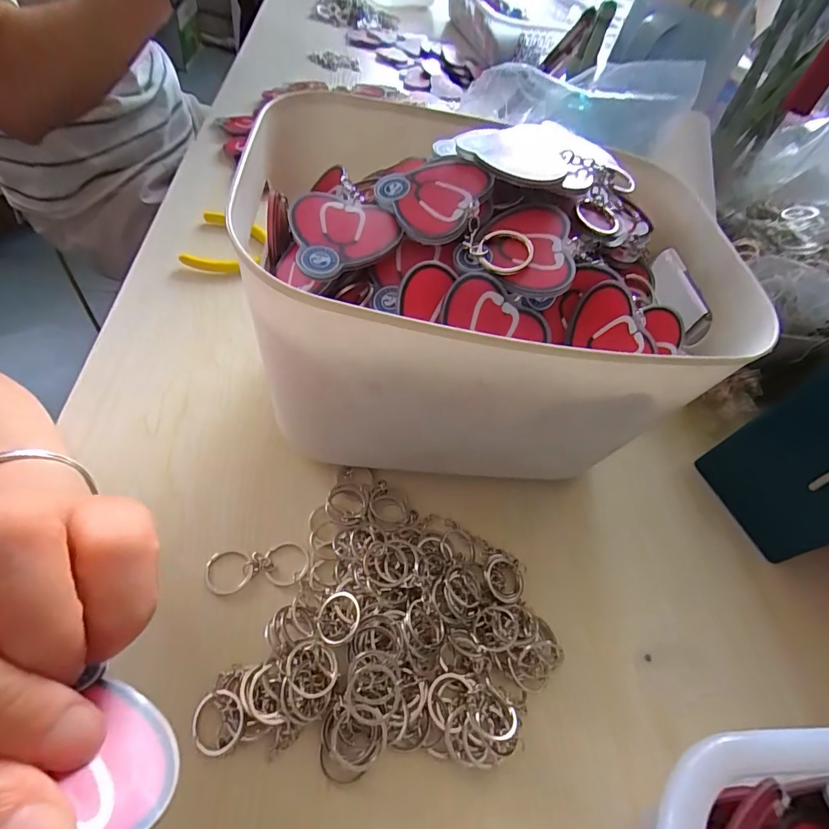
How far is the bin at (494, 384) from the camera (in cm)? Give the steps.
Endpoints: (231, 246), (778, 324)
Real size ≈ 33.3 cm
Apparent size = √((778 - 231)² + (324 - 246)²) = 553 px
Focal length ≈ 450 px
Distance from the camera = focal length · real size / apparent size = 450 · 33.3 / 553 = 27.1 cm
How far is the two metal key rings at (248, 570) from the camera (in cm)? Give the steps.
Endpoints: (204, 577), (309, 561)
Real size ≈ 5.8 cm
Apparent size = √((309 - 204)² + (577 - 561)²) = 106 px
Distance from the camera = focal length · real size / apparent size = 450 · 5.8 / 106 = 24.6 cm
